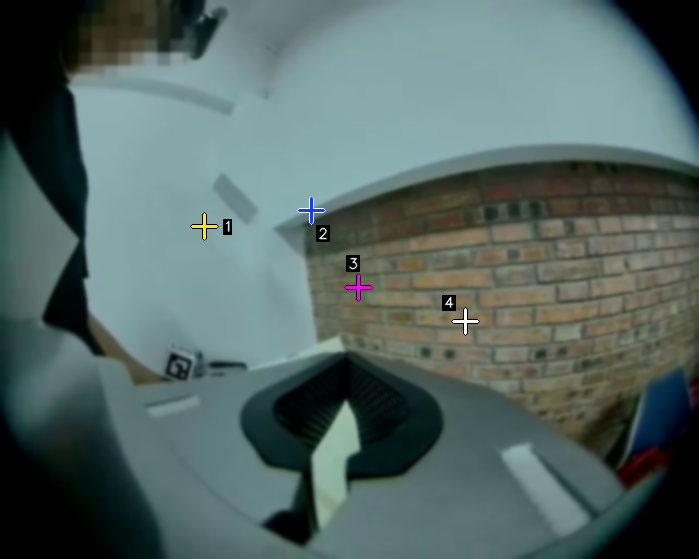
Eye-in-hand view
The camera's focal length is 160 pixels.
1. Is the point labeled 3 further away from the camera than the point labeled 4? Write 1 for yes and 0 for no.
1
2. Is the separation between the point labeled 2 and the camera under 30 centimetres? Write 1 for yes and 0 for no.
0
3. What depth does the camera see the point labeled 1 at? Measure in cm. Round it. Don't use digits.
fifty-four centimetres
